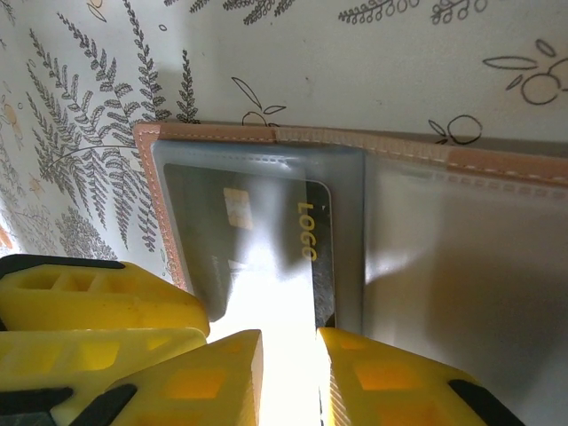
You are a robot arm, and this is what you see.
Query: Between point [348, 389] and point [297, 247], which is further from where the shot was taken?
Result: point [297, 247]
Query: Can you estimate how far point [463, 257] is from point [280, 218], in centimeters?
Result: 4.1 cm
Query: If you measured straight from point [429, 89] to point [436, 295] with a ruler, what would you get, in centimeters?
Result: 4.4 cm
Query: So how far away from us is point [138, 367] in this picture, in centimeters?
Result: 8.4 cm
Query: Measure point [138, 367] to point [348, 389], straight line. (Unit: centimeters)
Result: 5.3 cm
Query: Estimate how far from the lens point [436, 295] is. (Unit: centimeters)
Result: 7.7 cm
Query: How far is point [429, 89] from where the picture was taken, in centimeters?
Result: 6.6 cm
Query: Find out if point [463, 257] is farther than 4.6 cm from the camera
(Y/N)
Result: Y
